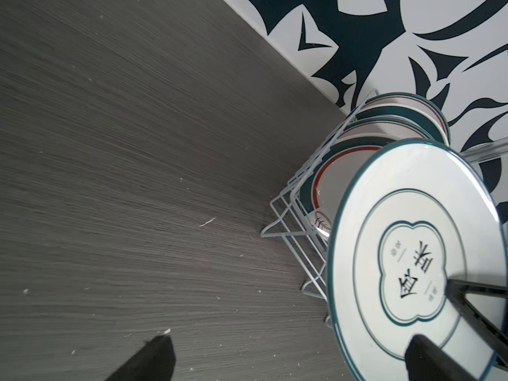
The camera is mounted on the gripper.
### lateral offset of the green-rimmed plate seen at (416, 232) from the gripper fingers in cm? Leave out the unit. Count right as positive.
+11.0

### Project the fingertip-to-green-rimmed plate seen at (416, 232) vector onto the approach axis: how long is it in cm? Leave out the unit.
11.4

